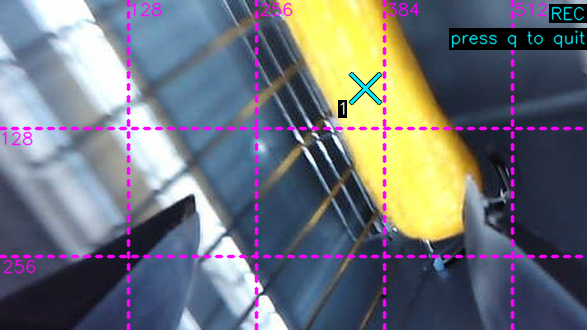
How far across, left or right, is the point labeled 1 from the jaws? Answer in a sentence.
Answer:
The left/right gap between the gripper fingers and the point labeled 1 measures 10 mm right.
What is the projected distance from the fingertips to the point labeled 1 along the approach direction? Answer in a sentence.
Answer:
To be level with the point labeled 1, the gripper must still advance 73 mm.
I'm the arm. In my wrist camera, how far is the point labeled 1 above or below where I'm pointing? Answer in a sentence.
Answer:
In the end effector frame, the vertical misalignment between the approach axis and the point labeled 1 is 4 mm up.
